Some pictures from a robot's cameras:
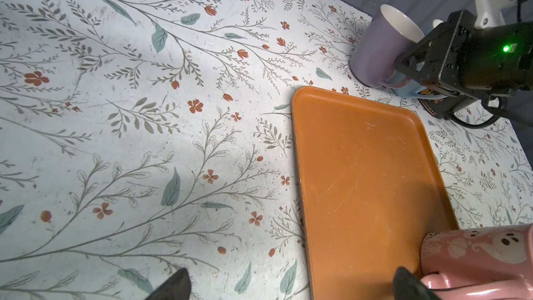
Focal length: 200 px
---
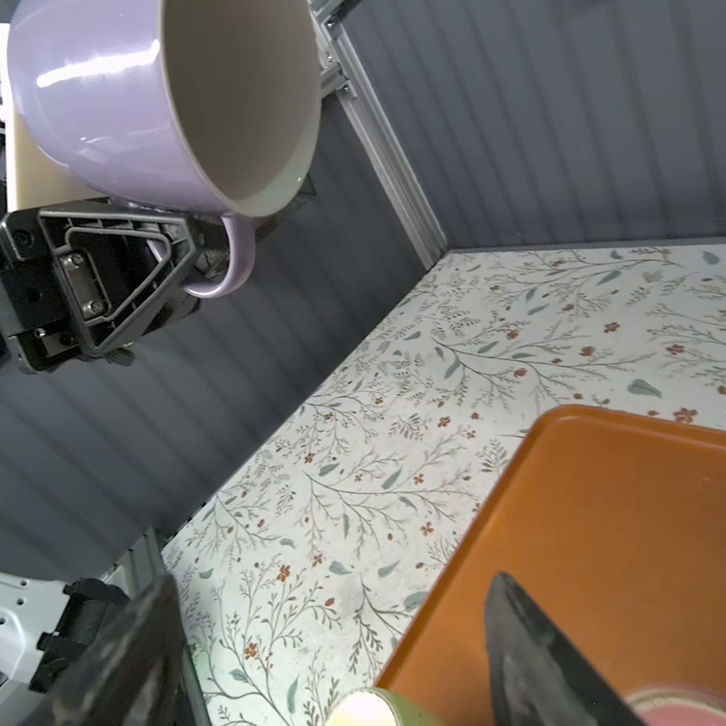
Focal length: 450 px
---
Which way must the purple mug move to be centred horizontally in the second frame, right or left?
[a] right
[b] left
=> a
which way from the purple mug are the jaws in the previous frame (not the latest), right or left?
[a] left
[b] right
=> a
